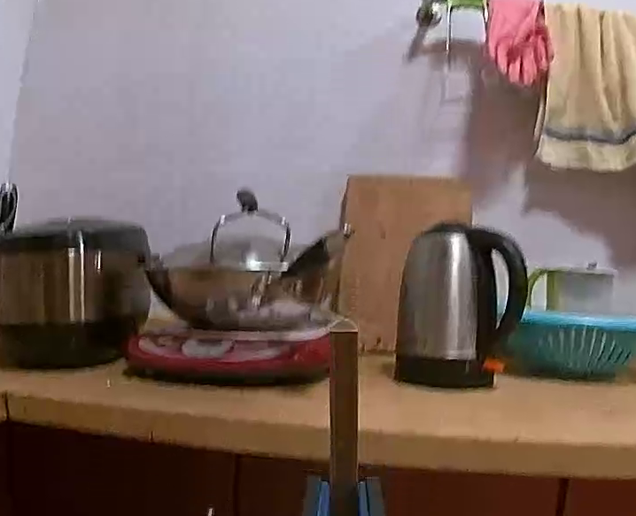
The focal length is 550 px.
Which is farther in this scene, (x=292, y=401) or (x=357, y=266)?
(x=357, y=266)

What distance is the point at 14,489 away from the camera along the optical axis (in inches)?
25.04

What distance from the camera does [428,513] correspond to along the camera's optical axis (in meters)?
0.51

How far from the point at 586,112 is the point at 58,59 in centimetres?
129.1

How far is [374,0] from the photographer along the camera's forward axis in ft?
3.68

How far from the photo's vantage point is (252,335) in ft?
2.47

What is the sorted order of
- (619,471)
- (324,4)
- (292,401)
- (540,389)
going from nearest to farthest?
(619,471) < (292,401) < (540,389) < (324,4)

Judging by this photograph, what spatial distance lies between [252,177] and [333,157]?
0.18 m

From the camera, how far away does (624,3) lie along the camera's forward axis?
0.99 m

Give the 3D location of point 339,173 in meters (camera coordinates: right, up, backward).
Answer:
(0.043, 0.177, -1.121)

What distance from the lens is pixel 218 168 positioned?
1.18m

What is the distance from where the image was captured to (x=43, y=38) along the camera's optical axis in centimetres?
133.3

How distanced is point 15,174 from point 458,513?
1.37 meters

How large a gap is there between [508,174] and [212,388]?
713mm

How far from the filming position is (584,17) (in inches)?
36.67

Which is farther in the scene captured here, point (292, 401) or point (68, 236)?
point (68, 236)

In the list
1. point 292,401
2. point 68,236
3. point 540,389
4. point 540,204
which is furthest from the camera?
point 540,204

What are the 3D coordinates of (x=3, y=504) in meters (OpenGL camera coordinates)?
(-0.445, -0.318, -0.610)

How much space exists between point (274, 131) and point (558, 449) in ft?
2.90

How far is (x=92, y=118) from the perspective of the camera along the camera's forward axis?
4.165ft

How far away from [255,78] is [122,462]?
2.850 ft

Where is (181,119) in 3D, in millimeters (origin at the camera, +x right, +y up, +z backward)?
(-312, 328, -1209)

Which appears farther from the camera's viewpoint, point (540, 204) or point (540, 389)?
point (540, 204)
